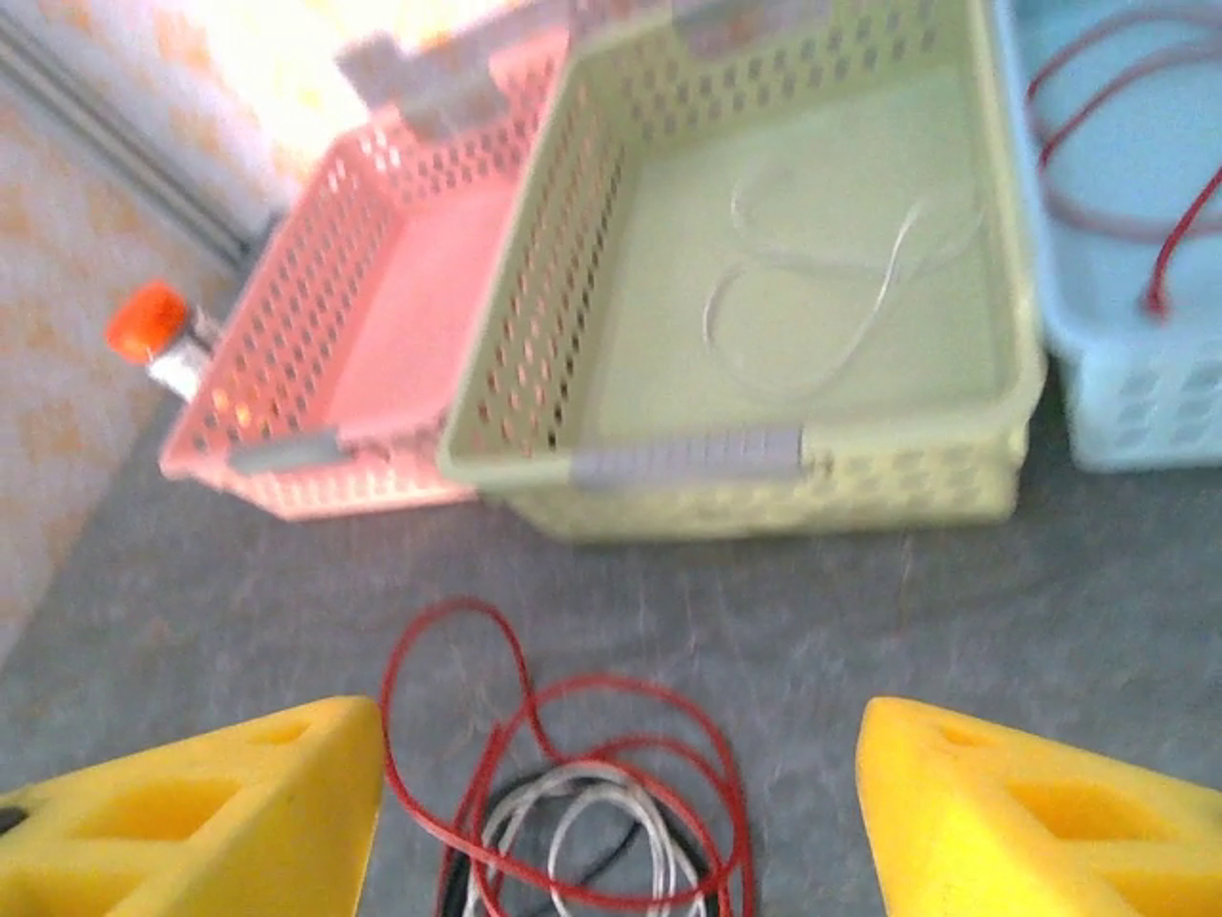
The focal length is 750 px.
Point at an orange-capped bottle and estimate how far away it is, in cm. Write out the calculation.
Position in the image: (159, 333)
Opposite edges: (146, 366), (190, 304)
Apparent size = sqrt((190 - 146)^2 + (366 - 304)^2) = 76 px
Real size: about 4.8 cm
Distance from the camera = focal length * real size / apparent size = 750 * 4.8 / 76 = 47.4 cm
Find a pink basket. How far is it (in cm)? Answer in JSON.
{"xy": [401, 297], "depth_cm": 53.3}
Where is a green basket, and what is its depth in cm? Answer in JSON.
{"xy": [617, 425], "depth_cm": 36.9}
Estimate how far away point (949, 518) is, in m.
0.267
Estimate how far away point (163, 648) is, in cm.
45.5
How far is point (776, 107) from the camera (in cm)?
42.8
